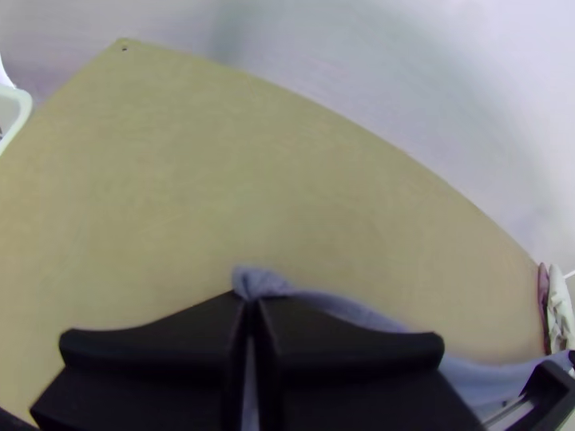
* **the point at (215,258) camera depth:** 187mm.
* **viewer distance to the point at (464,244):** 326mm.
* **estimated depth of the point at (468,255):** 320mm.
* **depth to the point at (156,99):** 229mm.
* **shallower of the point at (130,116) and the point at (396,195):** The point at (130,116).
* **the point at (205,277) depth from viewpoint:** 178mm.
